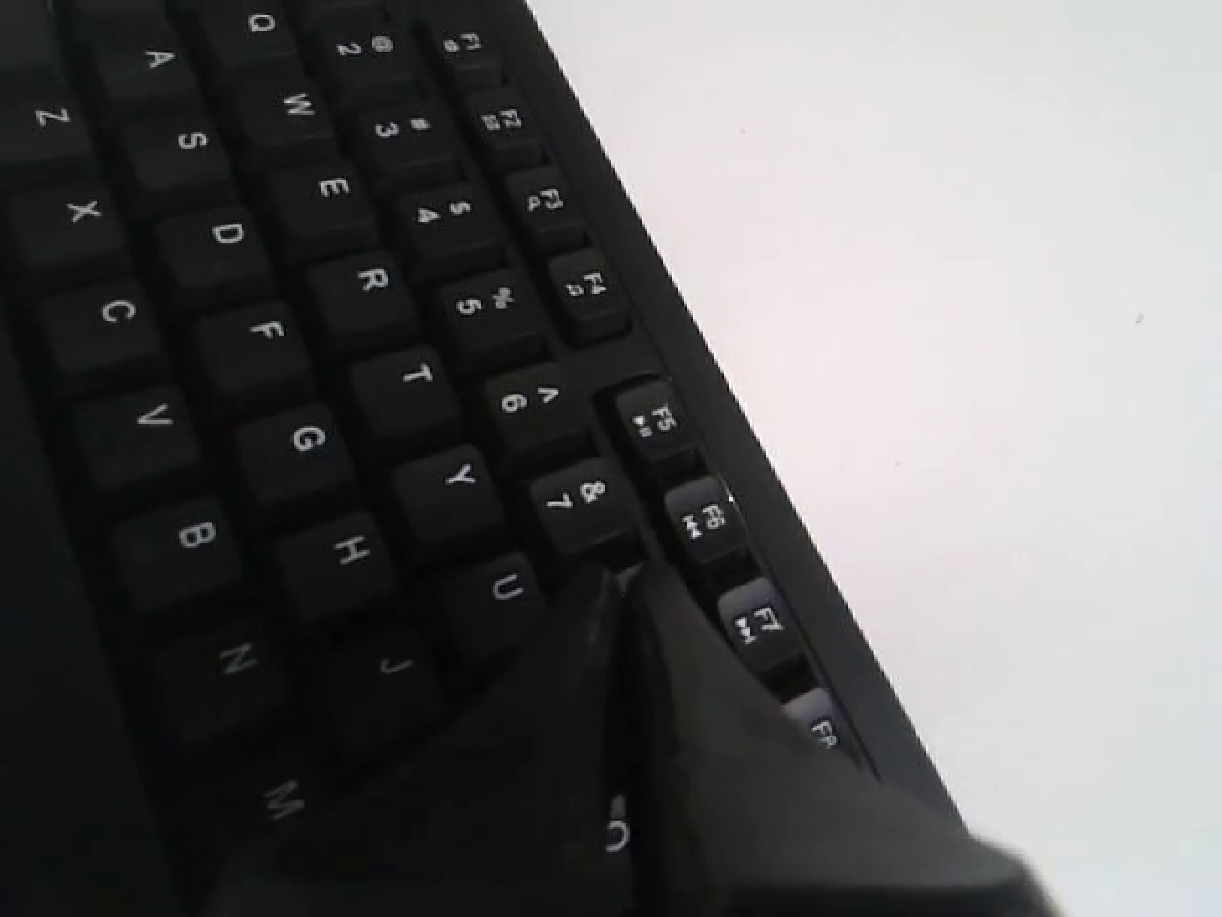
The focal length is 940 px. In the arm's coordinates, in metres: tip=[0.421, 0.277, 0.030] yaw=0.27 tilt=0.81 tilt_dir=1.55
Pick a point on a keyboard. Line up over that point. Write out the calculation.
Keyboard: pixel (358, 367)
Where the gripper would land: (571, 703)
Gap right in the image ≈ -0.036 m
Gap up in the image ≈ 0.050 m
Image right, in the arm's axes = (cos(yaw), sin(yaw)) = (cos(0.27), sin(0.27)) = (0.964, 0.267)
Image up, in the arm's axes = (-sin(yaw), cos(yaw)) = (-0.267, 0.964)
Move = gap right × image right + gap up × image up = -0.036 × (0.964, 0.267) + 0.050 × (-0.267, 0.964) = (-0.048, 0.039) m
New position = tip + move = (0.421, 0.277) + (-0.048, 0.039) = (0.373, 0.316) m
Length of the move = √((-0.048)² + 0.039²) = 0.062 m
Lined up to begin with (within 0.02 m)? 0.062 ≥ 0.02, so no
